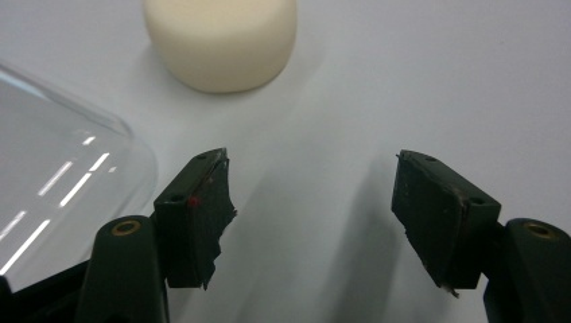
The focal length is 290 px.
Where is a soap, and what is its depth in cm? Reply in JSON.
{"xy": [222, 41], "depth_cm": 10.8}
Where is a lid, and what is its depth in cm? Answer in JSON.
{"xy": [59, 182], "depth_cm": 12.3}
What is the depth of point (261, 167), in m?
0.124
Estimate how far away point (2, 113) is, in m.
0.140
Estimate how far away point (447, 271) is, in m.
0.070
